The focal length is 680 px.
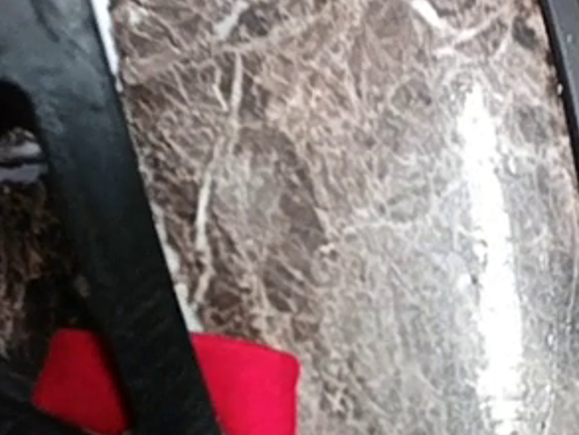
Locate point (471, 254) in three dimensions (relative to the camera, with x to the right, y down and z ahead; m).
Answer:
(0.035, 0.006, 0.127)

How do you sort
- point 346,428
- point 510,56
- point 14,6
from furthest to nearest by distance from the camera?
point 510,56, point 346,428, point 14,6

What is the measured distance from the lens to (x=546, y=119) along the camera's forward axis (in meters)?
0.135

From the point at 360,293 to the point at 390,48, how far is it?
5.3 cm

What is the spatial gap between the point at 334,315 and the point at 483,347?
2.9 centimetres

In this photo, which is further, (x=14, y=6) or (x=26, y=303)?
(x=26, y=303)

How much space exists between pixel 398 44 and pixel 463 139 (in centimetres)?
2.5

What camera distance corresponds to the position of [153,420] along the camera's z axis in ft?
0.271

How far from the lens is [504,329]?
0.123 meters

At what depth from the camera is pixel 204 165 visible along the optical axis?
13.4cm

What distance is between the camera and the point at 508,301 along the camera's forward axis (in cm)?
12.4

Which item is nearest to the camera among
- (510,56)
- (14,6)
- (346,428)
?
(14,6)

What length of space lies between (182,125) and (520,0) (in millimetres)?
80

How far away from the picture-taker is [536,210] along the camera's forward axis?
12.9cm

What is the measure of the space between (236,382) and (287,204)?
0.046 metres

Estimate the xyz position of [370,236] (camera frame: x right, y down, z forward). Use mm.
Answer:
(15, 3, 129)

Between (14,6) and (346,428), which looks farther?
(346,428)

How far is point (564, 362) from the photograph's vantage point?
0.120 m

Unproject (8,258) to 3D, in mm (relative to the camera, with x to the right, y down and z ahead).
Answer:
(-57, 8, 130)

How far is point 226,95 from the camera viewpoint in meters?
0.139

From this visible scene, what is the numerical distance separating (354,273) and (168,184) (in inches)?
1.59

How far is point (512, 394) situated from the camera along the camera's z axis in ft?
0.390
